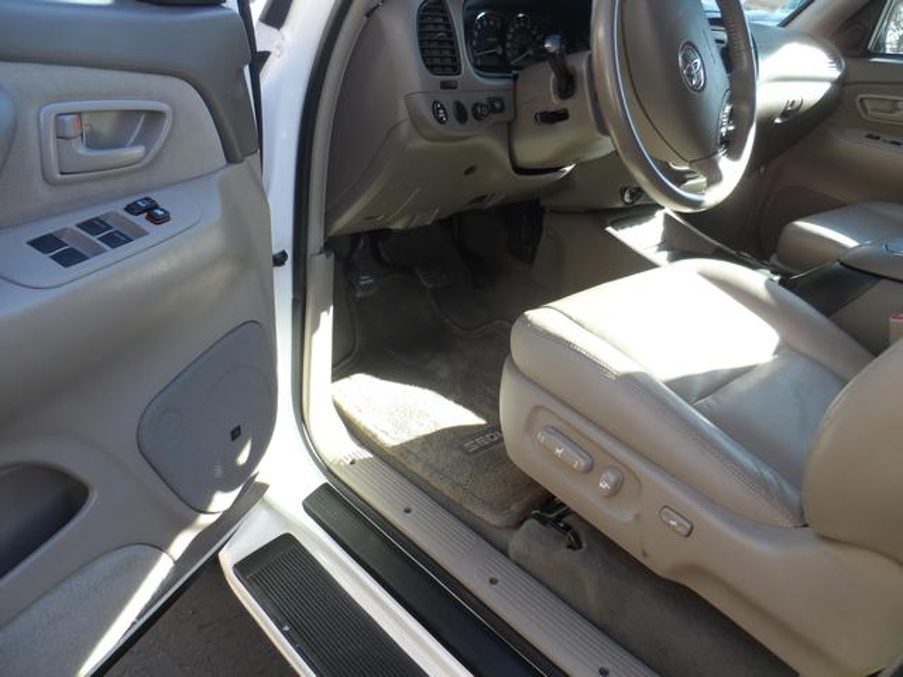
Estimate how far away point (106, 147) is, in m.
0.57
